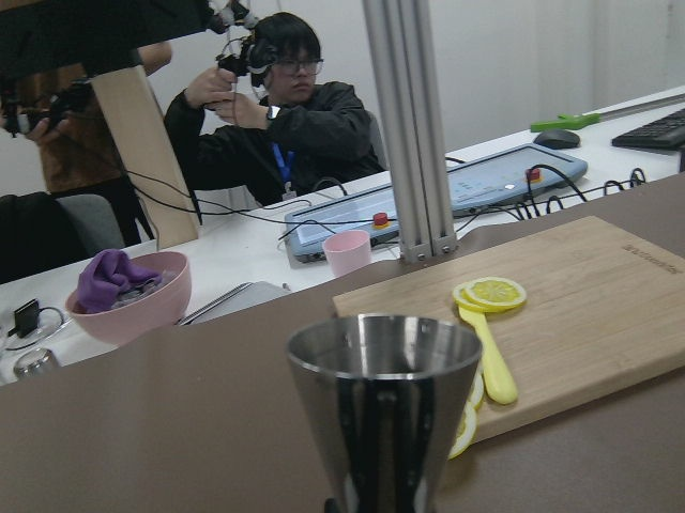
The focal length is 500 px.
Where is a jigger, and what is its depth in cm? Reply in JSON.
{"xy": [383, 382], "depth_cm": 10.1}
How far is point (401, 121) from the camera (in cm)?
54.2
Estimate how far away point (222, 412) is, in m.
0.459
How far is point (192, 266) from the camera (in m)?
1.051
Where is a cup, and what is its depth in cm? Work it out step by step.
Position in the image: (346, 248)
Endpoints: (328, 259), (369, 241)
Size in the image = sqrt((369 - 328)**2 + (259 - 241)**2) = 45 px
Real size ~ 6.9 cm
Distance from the camera = focal length * real size / size in the image = 500 * 6.9 / 45 = 76.7 cm
